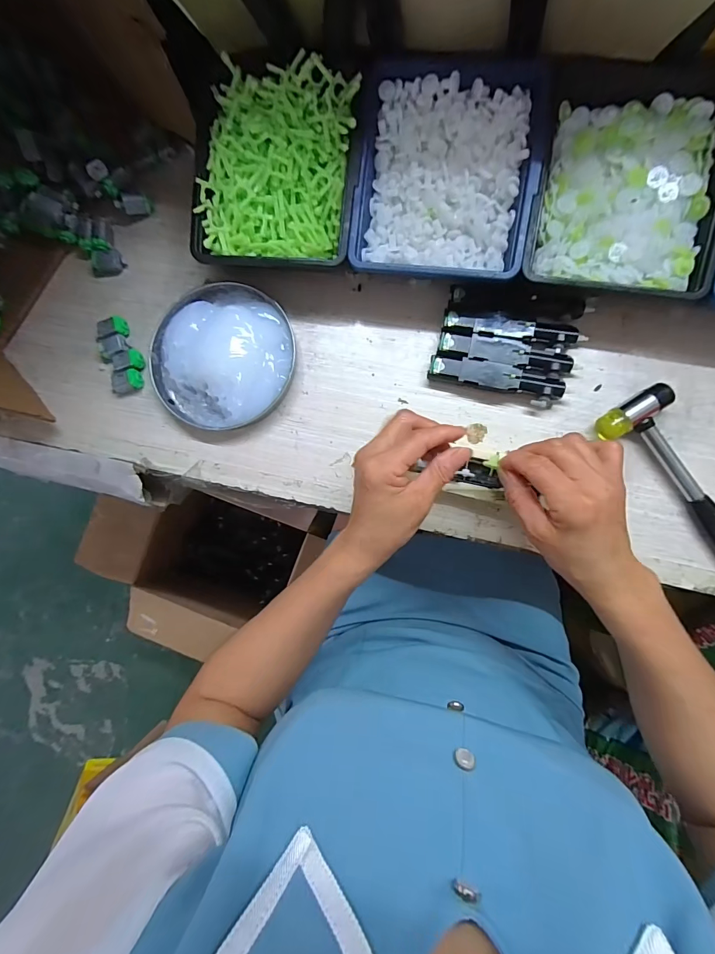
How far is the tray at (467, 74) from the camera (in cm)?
32.4
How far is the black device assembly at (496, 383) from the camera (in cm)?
35.8
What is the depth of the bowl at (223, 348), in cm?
38.1
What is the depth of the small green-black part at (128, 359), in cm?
39.6
